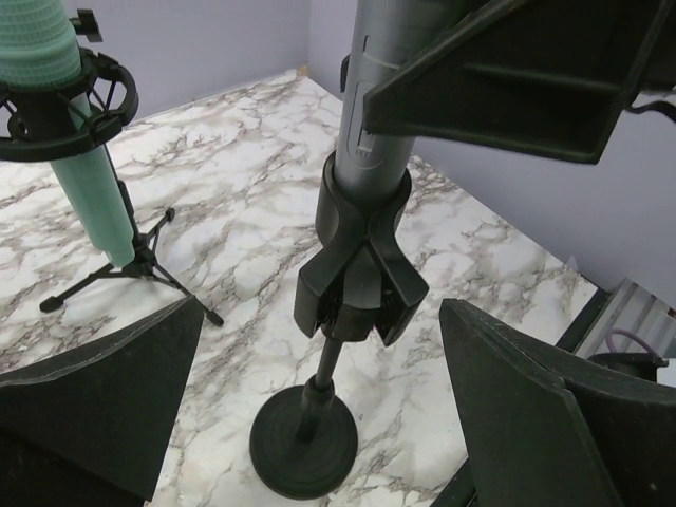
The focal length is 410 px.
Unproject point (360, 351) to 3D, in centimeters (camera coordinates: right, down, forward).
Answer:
(2.4, 11.1, 49.8)

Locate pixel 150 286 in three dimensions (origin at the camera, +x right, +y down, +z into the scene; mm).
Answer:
(-234, 35, 507)

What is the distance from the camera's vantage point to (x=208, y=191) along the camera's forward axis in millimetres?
621

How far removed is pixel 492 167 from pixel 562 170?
0.11 meters

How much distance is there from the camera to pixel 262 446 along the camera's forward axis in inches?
15.89

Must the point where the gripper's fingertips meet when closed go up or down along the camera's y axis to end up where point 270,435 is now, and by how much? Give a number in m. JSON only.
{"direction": "down", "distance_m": 0.158}

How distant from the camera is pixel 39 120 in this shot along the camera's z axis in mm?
220

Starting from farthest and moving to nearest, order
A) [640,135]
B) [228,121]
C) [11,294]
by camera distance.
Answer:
1. [228,121]
2. [640,135]
3. [11,294]

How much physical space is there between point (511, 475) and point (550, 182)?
647 millimetres

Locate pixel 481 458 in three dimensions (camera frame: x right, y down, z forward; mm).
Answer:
(37, 53, 109)

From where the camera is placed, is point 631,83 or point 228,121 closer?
point 631,83

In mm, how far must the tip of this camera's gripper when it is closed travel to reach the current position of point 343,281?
23

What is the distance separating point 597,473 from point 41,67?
269 mm

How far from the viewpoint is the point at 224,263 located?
54.5 cm

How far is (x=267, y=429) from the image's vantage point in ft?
1.36

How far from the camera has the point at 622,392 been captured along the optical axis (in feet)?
0.21

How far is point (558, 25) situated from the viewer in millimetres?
129

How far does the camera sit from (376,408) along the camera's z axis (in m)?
0.46

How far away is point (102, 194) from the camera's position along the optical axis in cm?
28.7

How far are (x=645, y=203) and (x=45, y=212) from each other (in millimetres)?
818

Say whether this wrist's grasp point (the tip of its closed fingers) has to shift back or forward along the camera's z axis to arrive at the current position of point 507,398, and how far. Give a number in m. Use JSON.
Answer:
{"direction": "back", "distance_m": 0.058}

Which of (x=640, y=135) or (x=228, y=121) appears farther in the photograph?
(x=228, y=121)

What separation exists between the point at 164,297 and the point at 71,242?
15.1 centimetres

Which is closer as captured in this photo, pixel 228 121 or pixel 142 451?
pixel 142 451

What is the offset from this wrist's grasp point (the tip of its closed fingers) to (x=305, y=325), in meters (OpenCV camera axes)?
(-0.009, 0.011, 0.036)

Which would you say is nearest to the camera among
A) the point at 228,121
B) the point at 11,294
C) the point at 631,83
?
the point at 631,83

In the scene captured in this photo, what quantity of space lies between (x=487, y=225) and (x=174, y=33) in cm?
59.2
